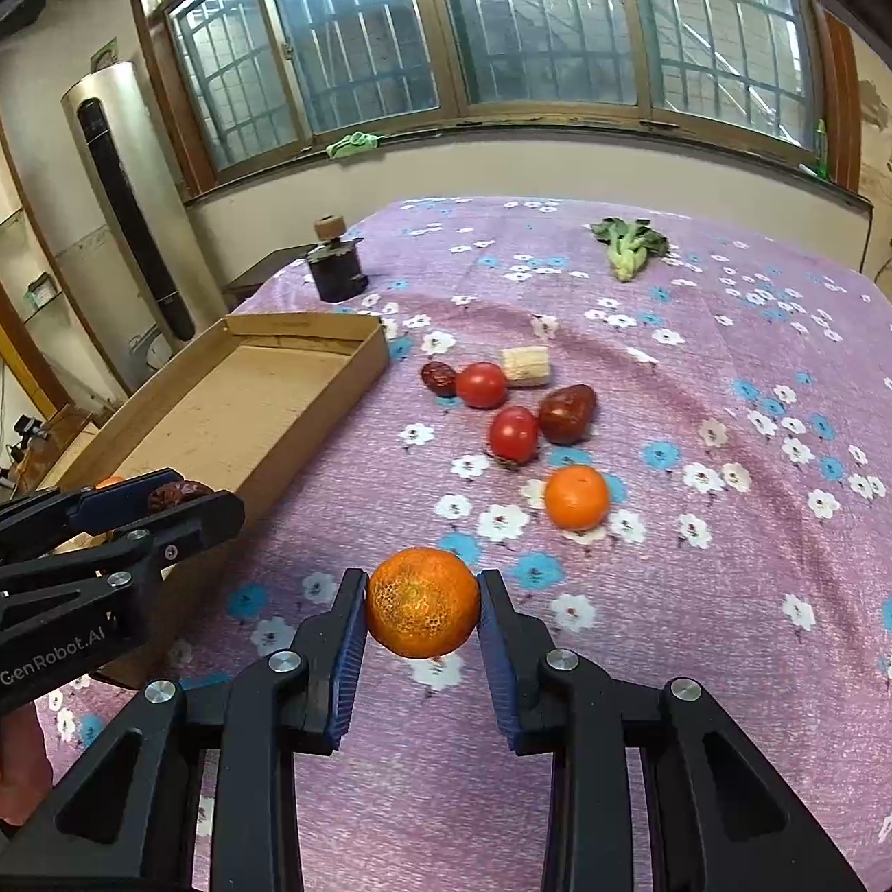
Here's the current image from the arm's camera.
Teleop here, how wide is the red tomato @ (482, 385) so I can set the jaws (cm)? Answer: 3.2
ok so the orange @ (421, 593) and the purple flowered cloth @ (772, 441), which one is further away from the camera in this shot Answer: purple flowered cloth
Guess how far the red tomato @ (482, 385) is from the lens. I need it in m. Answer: 0.260
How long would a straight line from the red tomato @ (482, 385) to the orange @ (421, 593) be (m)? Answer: 0.182
